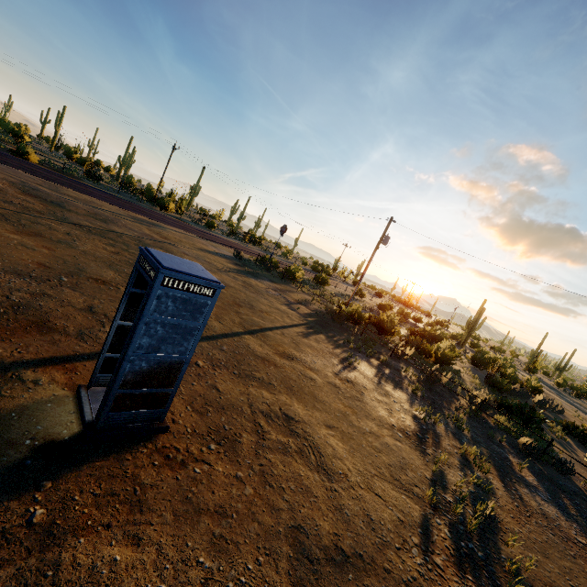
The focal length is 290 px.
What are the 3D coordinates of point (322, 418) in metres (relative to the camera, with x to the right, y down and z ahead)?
(0.76, 3.27, 7.67)

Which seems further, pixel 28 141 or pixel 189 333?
pixel 28 141

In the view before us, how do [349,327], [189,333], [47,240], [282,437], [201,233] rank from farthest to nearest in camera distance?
[201,233], [349,327], [47,240], [282,437], [189,333]

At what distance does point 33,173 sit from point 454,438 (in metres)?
29.2

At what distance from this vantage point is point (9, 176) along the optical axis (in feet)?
55.3

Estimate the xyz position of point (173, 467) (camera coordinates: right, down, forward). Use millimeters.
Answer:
(-1792, 2602, 4395)

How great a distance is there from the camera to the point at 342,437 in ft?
24.0

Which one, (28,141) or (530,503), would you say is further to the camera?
(28,141)

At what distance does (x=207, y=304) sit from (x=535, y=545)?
899 centimetres

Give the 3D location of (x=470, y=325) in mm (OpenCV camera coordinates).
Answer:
(28307, 5047, 46812)

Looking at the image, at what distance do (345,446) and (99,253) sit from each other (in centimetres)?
1168

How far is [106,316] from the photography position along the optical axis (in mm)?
7602

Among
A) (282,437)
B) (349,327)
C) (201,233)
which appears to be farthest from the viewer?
(201,233)

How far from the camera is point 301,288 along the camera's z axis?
87.0 feet

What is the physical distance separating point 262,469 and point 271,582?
66.4 inches

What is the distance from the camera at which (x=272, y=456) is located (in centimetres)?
555

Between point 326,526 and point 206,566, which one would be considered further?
point 326,526

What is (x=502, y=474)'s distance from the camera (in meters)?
9.38

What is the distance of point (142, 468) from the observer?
4.13 metres

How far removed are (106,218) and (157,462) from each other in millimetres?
18211

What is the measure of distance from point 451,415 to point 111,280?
14.5m

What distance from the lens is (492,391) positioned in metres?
21.6

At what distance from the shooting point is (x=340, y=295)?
124 ft
